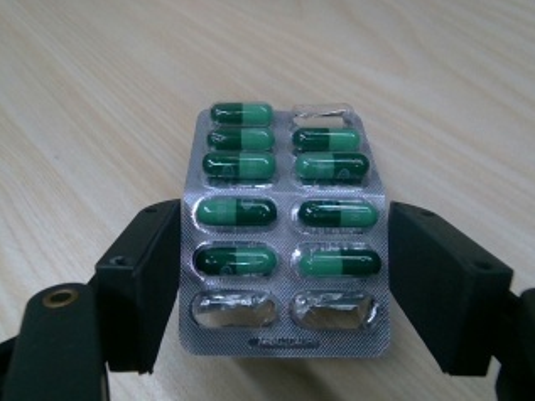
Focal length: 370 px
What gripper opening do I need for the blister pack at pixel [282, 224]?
0.05 m.

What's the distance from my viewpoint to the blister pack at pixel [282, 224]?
0.08 m.

